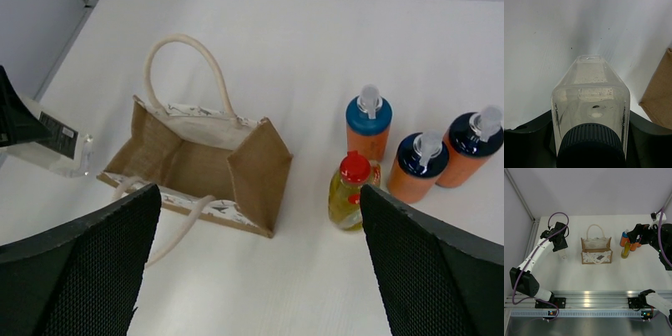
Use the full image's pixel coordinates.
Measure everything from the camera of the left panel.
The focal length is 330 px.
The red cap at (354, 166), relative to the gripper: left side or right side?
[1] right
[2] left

1

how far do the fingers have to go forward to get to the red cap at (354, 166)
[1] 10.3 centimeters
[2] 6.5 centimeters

1

